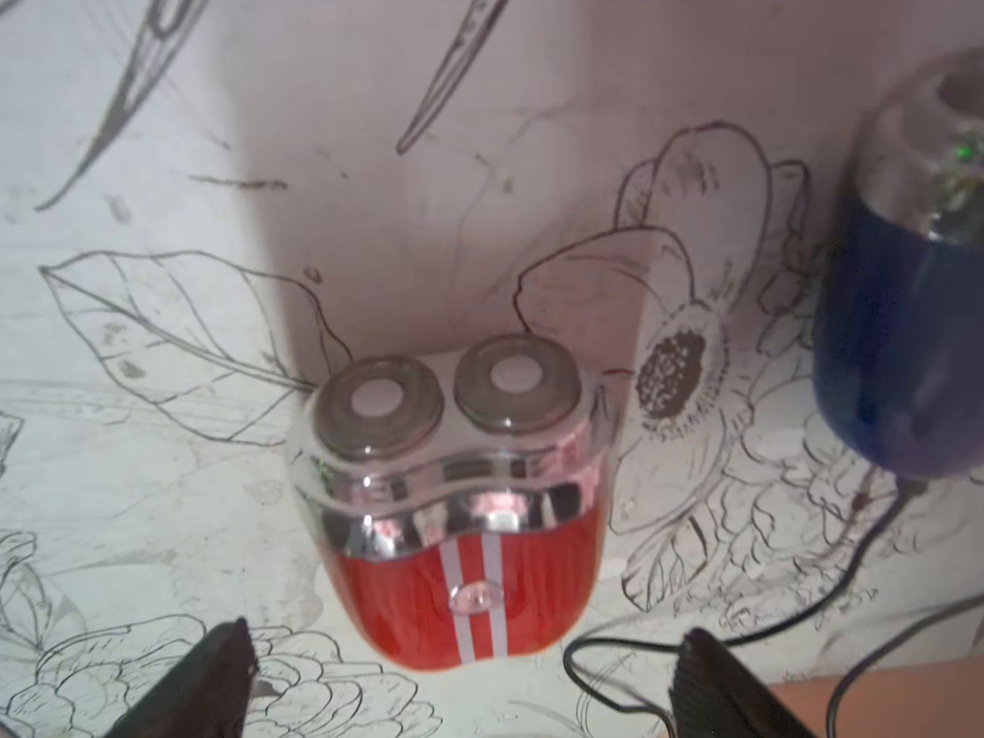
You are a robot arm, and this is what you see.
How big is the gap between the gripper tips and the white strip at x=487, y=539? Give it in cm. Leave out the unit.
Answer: 2.5
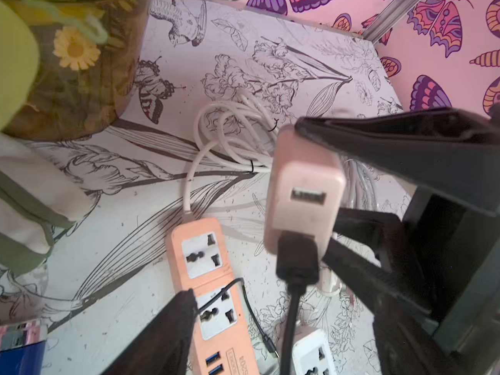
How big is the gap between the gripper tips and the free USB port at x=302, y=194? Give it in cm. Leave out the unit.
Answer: 3.9
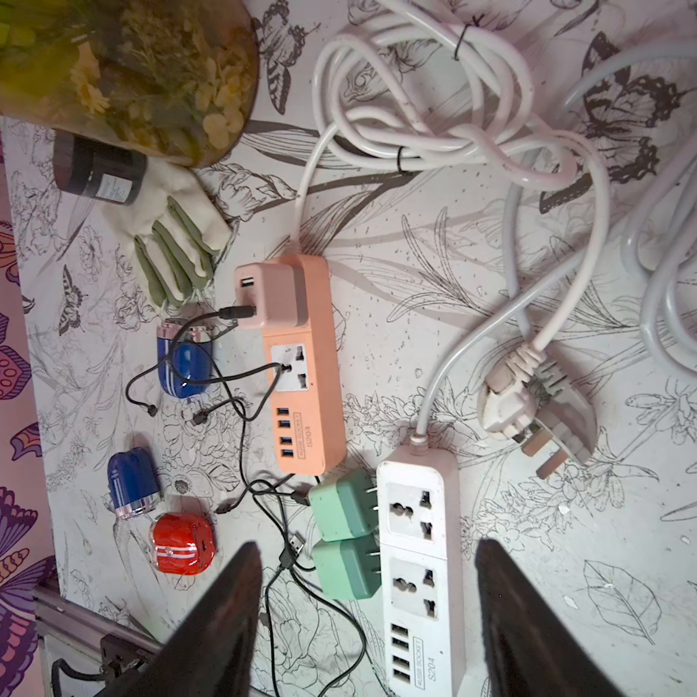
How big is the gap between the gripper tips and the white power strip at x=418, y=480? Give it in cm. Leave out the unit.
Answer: 16.8
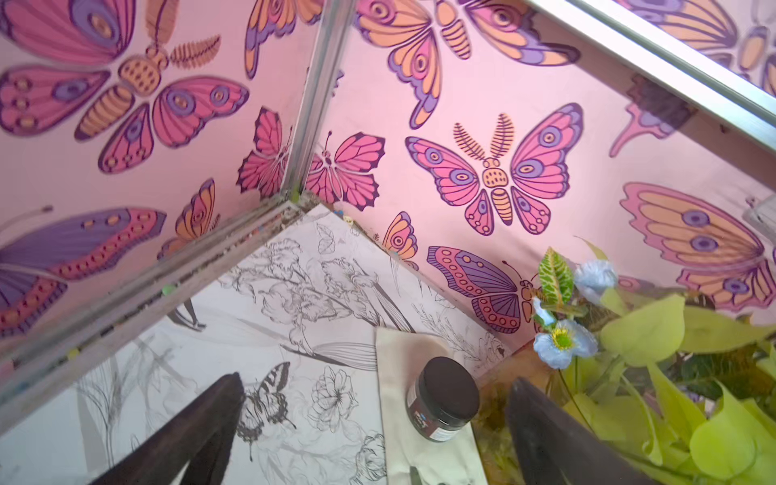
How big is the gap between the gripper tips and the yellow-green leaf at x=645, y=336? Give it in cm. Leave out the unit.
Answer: 24.9
